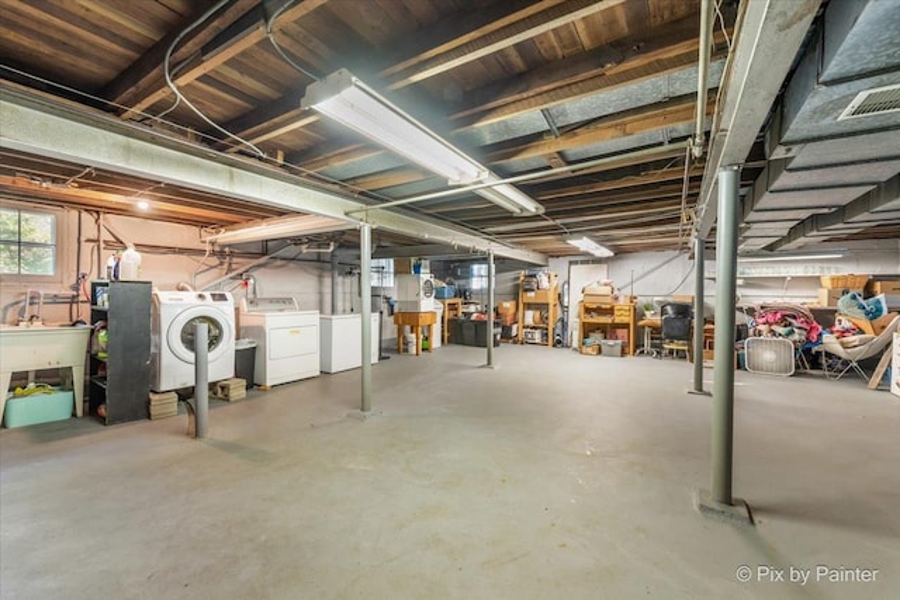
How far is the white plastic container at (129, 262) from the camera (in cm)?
387.3
